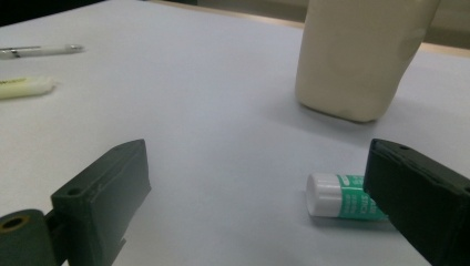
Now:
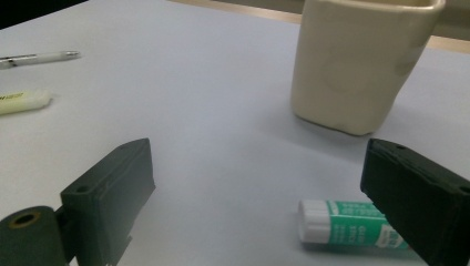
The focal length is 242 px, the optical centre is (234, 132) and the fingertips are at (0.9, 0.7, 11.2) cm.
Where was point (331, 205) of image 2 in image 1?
[342, 177]
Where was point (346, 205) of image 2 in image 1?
[357, 177]
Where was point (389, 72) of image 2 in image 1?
[392, 56]
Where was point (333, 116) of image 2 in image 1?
[337, 103]
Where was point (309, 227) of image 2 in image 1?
[320, 197]
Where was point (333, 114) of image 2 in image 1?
[338, 100]
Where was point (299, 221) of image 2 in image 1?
[308, 196]
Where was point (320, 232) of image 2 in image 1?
[331, 202]
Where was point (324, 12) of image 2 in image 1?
out of view
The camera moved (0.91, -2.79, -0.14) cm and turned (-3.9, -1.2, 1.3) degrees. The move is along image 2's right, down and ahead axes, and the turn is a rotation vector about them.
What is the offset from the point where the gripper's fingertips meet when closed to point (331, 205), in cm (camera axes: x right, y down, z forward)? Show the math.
Match in image 1: (342, 177)
Lens distortion: small
Corrected for the turn = (342, 177) rotated by (3.9, 1.2, -1.3) degrees = (348, 158)
Parallax in y = 158 - 205 = -47 px
Pixels from centre = 158 - 132 = 26 px
Depth = (focal length * move down - pixels from centre * move ahead) / parallax = (242 * (-2.79) - 26 * (-0.14)) / (-47) = (-675.18 - (-3.64)) / (-47) = -671.54 / (-47) = 14.3 cm
Right of the camera = (x - centre x) * depth / focal length = (331 - 234) * 14.3 / 242 = 5.7 cm
Down from the camera = (y - centre y) * depth / focal length = (205 - 132) * 14.3 / 242 = 4.3 cm
Offset = (right, down, depth) - fingertips = (5.7, 4.3, 14.3) - (0.9, 0.7, 11.2) = (4.8, 3.6, 3.1) cm
Between the fingers? no
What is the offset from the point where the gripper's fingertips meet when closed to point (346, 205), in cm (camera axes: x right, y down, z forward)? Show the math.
Match in image 1: (357, 177)
Lens distortion: small
Corrected for the turn = (357, 177) rotated by (3.9, 1.2, -1.3) degrees = (363, 158)
Parallax in y = 158 - 205 = -47 px
Pixels from centre = 158 - 132 = 26 px
Depth = (focal length * move down - pixels from centre * move ahead) / parallax = (242 * (-2.79) - 26 * (-0.14)) / (-47) = (-675.18 - (-3.64)) / (-47) = -671.54 / (-47) = 14.3 cm
Right of the camera = (x - centre x) * depth / focal length = (346 - 234) * 14.3 / 242 = 6.6 cm
Down from the camera = (y - centre y) * depth / focal length = (205 - 132) * 14.3 / 242 = 4.3 cm
Offset = (right, down, depth) - fingertips = (6.6, 4.3, 14.3) - (0.9, 0.7, 11.2) = (5.7, 3.6, 3.1) cm
Between the fingers? no
